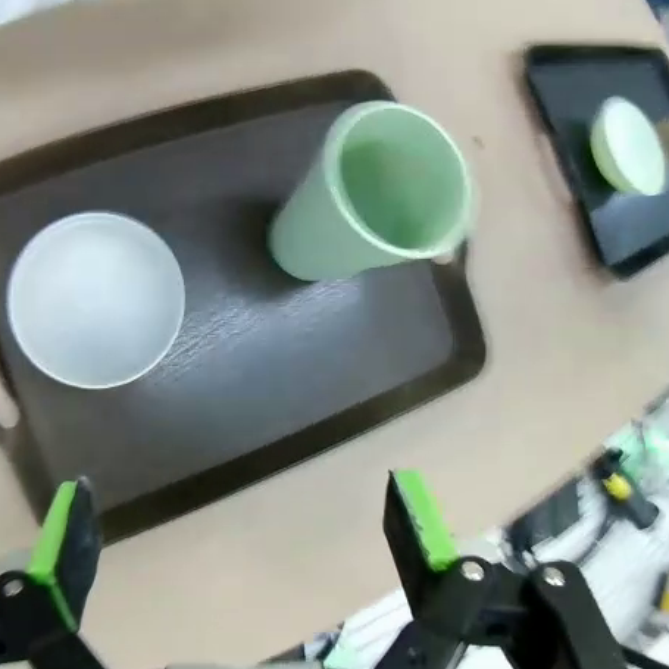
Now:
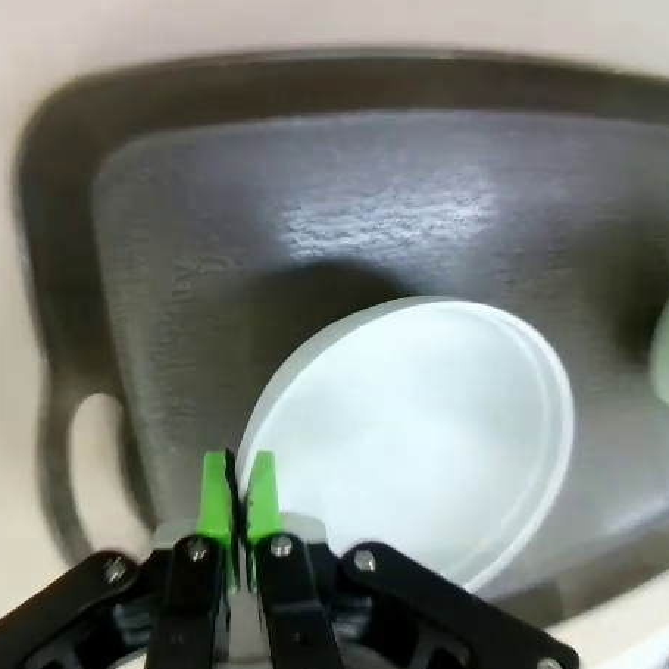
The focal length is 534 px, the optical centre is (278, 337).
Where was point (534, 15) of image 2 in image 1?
[149, 98]
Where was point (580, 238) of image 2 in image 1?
[208, 192]
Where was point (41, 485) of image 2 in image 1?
out of view
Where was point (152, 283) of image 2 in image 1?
out of view
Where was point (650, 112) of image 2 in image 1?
[238, 116]
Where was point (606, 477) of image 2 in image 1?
[309, 331]
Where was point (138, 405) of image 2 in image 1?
out of view
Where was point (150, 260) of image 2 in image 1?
out of view
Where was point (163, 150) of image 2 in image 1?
out of view
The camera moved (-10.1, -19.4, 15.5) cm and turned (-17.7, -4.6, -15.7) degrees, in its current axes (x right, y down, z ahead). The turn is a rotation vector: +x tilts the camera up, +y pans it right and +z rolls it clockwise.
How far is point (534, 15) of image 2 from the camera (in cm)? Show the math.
Match in image 1: (149, 98)
Lens distortion: too large to triangulate
Estimated depth ≈ 16.0 cm
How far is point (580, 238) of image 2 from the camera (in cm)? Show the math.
Match in image 1: (208, 192)
Lens distortion: too large to triangulate
Estimated depth ≈ 19.5 cm
